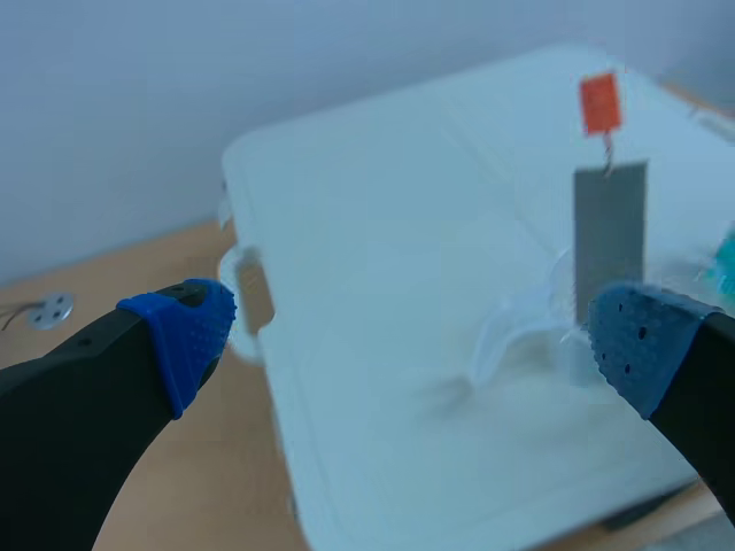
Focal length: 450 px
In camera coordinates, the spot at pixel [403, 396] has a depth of 34.0 centimeters.
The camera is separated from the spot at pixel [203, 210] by 81.7 centimeters.
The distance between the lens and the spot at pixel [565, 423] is 31.7 centimeters.
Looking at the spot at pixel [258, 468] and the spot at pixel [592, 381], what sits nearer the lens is the spot at pixel [592, 381].
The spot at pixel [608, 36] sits 84.5 centimeters from the camera.
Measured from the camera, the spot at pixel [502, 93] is 61.4 centimeters away.
